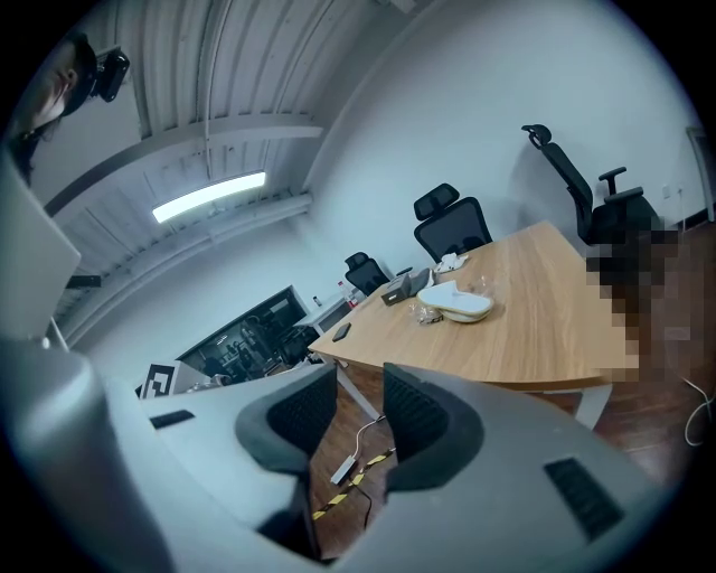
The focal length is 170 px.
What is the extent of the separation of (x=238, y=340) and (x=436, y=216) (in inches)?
123.15

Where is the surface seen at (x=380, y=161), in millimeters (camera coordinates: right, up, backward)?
(265, 1366, -1627)

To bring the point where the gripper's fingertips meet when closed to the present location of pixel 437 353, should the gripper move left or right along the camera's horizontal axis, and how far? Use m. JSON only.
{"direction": "right", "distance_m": 0.190}

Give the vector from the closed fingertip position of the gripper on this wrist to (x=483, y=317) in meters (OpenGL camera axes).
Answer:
(0.308, -0.024, -0.237)

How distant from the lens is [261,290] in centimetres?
262.3

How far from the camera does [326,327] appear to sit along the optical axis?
7.341ft

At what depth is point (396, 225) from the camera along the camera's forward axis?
1.95m

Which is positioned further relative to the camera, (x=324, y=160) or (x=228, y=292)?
(x=228, y=292)

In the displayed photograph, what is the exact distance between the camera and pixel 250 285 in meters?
2.54

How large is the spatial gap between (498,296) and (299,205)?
2979mm

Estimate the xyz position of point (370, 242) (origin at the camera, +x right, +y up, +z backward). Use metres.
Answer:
(0.196, 0.603, -2.356)

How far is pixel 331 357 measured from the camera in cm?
72.1

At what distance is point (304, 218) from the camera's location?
9.958 ft

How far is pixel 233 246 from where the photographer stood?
97.55 inches

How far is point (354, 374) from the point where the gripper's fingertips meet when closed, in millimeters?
1945

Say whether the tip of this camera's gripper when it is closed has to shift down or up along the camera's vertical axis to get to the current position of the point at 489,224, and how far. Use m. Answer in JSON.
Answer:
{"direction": "up", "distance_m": 0.603}

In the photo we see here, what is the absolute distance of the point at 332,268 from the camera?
10.421ft

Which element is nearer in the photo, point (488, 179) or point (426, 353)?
point (426, 353)

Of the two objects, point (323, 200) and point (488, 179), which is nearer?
point (488, 179)

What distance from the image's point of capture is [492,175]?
1.04 meters

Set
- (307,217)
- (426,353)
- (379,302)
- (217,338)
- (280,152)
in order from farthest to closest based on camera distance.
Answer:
(307,217) → (217,338) → (280,152) → (379,302) → (426,353)

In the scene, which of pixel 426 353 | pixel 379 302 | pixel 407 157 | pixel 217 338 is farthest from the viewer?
pixel 217 338

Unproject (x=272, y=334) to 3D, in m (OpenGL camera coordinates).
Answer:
(-1.448, -0.846, -2.659)

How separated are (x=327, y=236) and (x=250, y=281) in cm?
154.3

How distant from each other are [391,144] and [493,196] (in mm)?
1127

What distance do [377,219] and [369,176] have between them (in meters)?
0.55

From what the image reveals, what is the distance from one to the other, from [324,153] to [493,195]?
2148 mm
